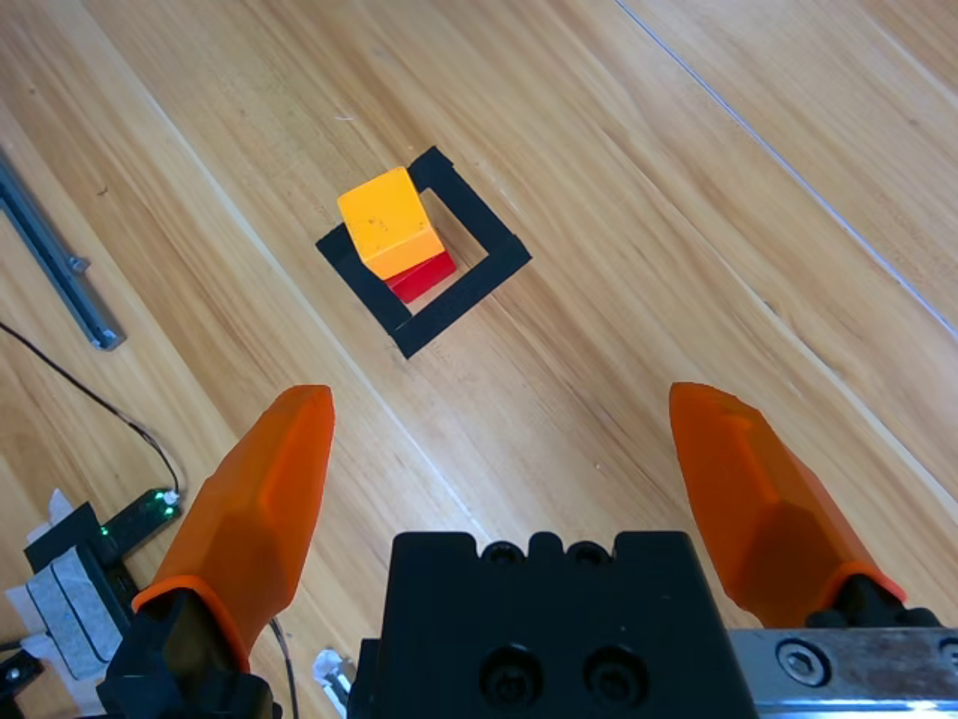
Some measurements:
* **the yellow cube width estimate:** 40 millimetres
